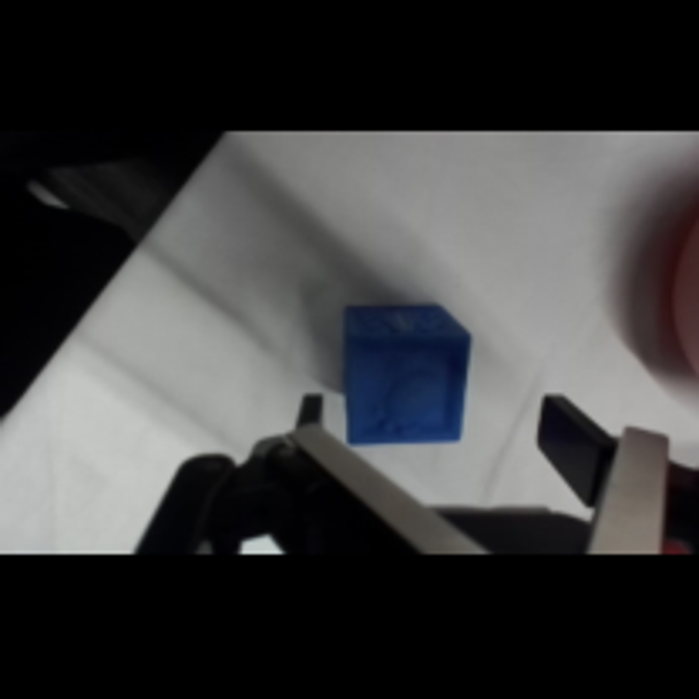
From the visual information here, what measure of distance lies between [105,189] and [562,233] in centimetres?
118.1

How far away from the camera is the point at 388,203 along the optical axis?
8.25 inches

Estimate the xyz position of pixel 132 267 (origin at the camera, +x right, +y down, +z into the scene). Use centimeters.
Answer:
(-11.4, -4.4, 21.5)

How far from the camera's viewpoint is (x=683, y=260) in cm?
21.1

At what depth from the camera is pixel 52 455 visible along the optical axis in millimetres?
248

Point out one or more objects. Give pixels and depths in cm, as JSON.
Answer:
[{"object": "table", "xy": [394, 220], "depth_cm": 21.2}, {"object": "bowl", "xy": [687, 304], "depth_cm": 20.3}, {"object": "cube", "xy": [404, 374], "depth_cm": 18.7}]

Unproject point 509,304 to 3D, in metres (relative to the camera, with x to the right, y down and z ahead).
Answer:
(0.090, -0.026, 0.230)

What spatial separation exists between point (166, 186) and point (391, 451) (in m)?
1.07

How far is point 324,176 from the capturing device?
20.4 centimetres

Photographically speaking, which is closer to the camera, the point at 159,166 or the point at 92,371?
the point at 92,371

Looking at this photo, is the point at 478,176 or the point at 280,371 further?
the point at 280,371

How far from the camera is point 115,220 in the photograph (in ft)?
3.57

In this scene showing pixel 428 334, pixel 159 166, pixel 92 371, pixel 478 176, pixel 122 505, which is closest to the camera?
pixel 428 334

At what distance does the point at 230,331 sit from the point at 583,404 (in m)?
0.22

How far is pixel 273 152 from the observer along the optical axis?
20.0 centimetres

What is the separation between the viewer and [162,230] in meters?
0.21

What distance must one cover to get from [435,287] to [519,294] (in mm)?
48

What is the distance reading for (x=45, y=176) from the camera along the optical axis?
1.04m
